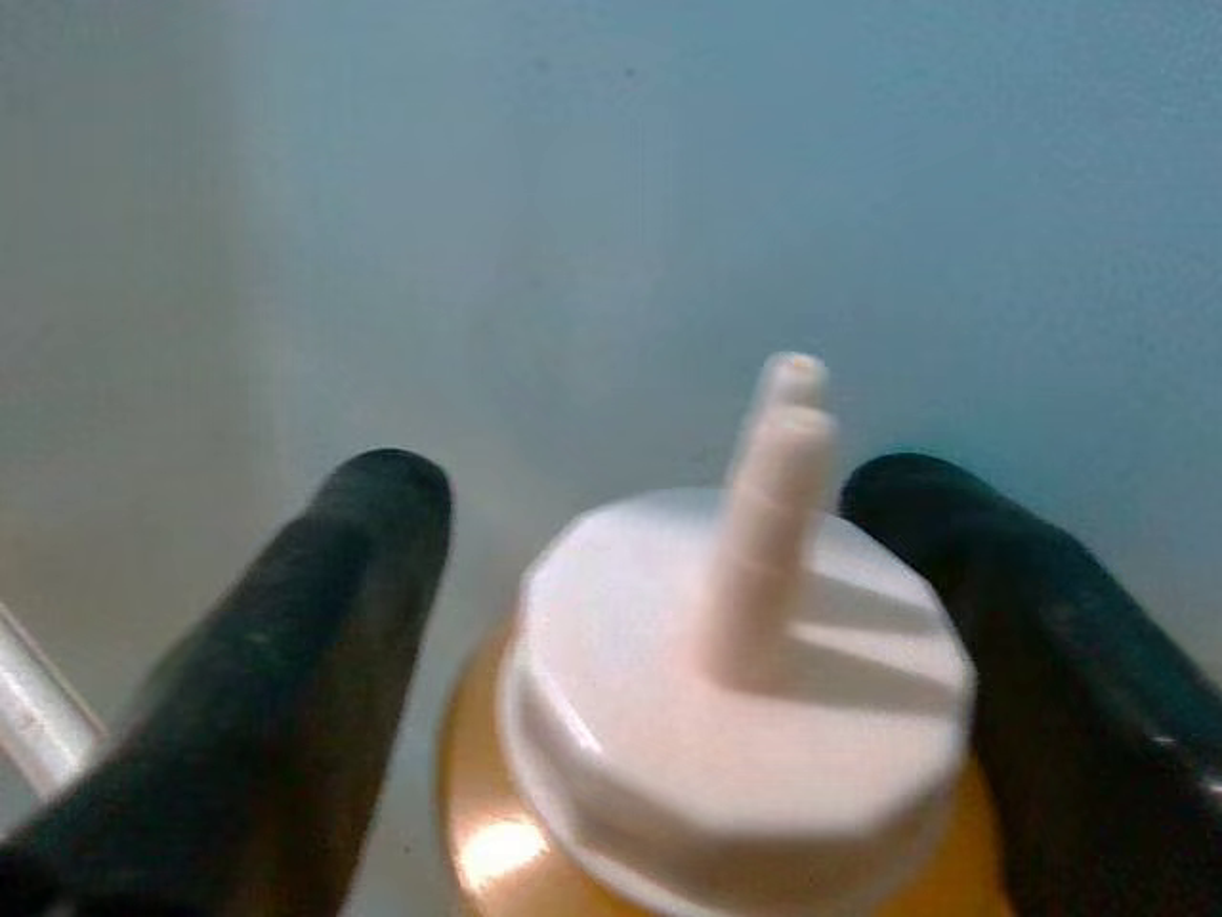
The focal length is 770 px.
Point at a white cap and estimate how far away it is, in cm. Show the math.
Pixel: (736, 688)
Opposite edges: (610, 506), (910, 873)
Apparent size = √((910 - 610)² + (873 - 506)²) = 474 px
Actual size ≈ 3.9 cm
Depth = focal length × actual size / apparent size = 770 × 3.9 / 474 = 6.3 cm
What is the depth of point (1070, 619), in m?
0.065
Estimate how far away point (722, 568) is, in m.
0.062
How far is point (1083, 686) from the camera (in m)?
0.062
